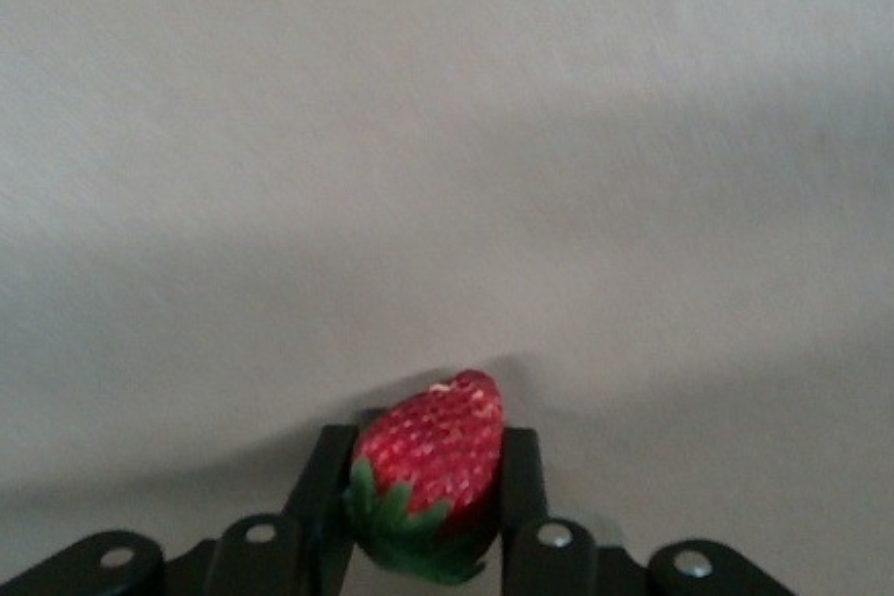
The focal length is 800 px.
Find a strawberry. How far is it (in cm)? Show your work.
Location: (424, 473)
Edges: (417, 577), (427, 388)
Size in pixels = √((427 − 417)² + (577 − 388)²) = 189 px
True size ≈ 3.2 cm
Depth = focal length × true size ÷ size in pixels = 800 × 3.2 ÷ 189 = 13.5 cm
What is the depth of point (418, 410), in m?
0.14
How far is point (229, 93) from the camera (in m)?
0.16
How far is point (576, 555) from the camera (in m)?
0.11
